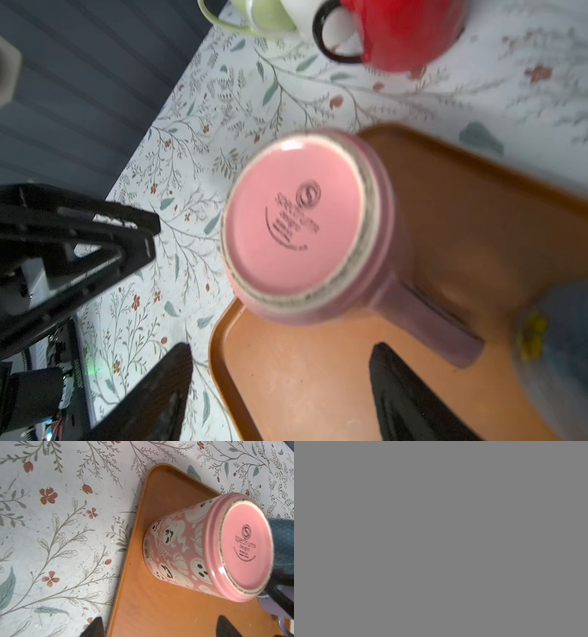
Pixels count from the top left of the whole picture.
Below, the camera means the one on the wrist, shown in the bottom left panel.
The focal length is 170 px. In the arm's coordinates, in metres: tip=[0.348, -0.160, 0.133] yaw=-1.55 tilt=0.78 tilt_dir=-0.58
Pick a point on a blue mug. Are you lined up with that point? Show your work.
Blue mug: pixel (292, 542)
Going straight down, the gripper lands at: (107, 591)
Error right in the image ≈ 0.198 m
Error up in the image ≈ 0.051 m
Image right, in the arm's axes = (cos(yaw), sin(yaw)) = (cos(-1.55), sin(-1.55)) = (0.021, -1.000)
Image up, in the arm's axes = (-sin(yaw), cos(yaw)) = (1.000, 0.021)
Move = error right · image right + error up · image up = 0.198 · (0.021, -1.000) + 0.051 · (1.000, 0.021) = (0.055, -0.197) m
Goal = tip + move = (0.348, -0.160) + (0.055, -0.197) = (0.403, -0.357) m
Distance to move = √(0.055² + (-0.197)²) = 0.205 m
Lined up (within 0.02 m)? 0.205 ≥ 0.02, so no
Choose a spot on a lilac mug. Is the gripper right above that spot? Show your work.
Lilac mug: pixel (267, 608)
Going straight down, the gripper lands at: (107, 591)
Error right in the image ≈ 0.291 m
Error up in the image ≈ -0.053 m
Image right, in the arm's axes = (cos(yaw), sin(yaw)) = (cos(-1.55), sin(-1.55)) = (0.021, -1.000)
Image up, in the arm's axes = (-sin(yaw), cos(yaw)) = (1.000, 0.021)
Move = error right · image right + error up · image up = 0.291 · (0.021, -1.000) + (-0.053) · (1.000, 0.021) = (-0.047, -0.292) m
Goal = tip + move = (0.348, -0.160) + (-0.047, -0.292) = (0.301, -0.452) m
Distance to move = √((-0.047)² + (-0.292)²) = 0.296 m
Lined up (within 0.02 m)? 0.296 ≥ 0.02, so no
